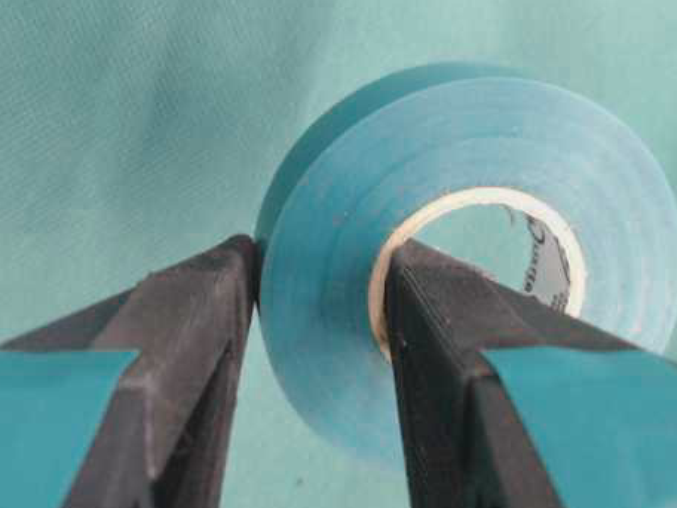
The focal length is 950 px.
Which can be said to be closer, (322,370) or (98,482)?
(98,482)

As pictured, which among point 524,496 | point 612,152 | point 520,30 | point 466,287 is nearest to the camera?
point 524,496

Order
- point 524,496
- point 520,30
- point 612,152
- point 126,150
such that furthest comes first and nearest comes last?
point 520,30
point 126,150
point 612,152
point 524,496

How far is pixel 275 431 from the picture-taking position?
10.04 inches

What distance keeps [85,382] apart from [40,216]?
146mm

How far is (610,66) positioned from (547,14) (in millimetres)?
25

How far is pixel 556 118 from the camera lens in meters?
0.138

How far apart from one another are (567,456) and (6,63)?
172 mm

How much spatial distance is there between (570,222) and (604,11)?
13.1 centimetres

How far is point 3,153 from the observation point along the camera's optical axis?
0.212 meters

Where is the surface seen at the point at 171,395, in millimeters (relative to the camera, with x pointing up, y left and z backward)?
(-14, 17, -94)

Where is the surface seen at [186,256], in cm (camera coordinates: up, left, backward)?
(-0.1, 3.8, -23.3)

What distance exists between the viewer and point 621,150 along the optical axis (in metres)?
0.140

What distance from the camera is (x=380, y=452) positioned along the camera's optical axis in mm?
154

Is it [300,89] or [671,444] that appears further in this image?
[300,89]

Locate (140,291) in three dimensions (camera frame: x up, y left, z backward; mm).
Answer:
(-5, 25, -119)

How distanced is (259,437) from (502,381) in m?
0.179

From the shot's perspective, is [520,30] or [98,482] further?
[520,30]

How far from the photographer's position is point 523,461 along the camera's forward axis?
0.074m

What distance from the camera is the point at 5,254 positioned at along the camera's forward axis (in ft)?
0.715

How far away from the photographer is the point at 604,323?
0.148m

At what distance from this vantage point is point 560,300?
14.7 centimetres

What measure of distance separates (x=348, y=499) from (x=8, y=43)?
0.152 metres
